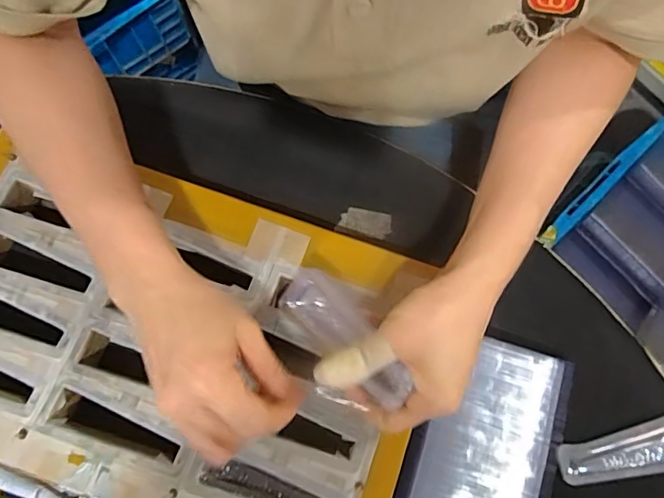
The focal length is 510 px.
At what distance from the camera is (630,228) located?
59.8 cm

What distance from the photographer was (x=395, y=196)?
0.446 m

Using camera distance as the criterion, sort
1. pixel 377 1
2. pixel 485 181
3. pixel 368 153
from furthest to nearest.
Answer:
pixel 368 153 → pixel 485 181 → pixel 377 1

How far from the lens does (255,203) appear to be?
41.2 cm

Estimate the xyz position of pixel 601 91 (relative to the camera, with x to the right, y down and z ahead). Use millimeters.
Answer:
(177, -103, 320)

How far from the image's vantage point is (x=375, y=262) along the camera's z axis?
0.394 m

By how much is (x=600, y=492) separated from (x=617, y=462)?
0.083 ft

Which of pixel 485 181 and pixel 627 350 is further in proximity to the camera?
pixel 627 350

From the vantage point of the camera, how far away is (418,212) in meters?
0.439

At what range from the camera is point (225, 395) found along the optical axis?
28.4 cm

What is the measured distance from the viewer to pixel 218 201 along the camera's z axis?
1.345ft

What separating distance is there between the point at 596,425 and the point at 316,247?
0.258 m

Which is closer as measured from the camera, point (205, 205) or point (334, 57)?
point (334, 57)

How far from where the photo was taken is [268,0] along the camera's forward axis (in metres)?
0.248

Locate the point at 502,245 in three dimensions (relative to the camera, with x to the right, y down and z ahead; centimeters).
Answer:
(10.3, -0.3, 30.2)

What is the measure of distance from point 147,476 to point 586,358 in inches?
13.26

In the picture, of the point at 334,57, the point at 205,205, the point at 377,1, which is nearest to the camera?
the point at 377,1

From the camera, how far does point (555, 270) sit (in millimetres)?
421

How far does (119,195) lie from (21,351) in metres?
0.155

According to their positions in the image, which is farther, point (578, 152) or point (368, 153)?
point (368, 153)

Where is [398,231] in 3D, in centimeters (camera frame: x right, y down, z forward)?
(5.8, -1.6, 43.7)

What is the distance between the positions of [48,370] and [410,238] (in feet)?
0.950

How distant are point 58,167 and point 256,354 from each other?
165 mm
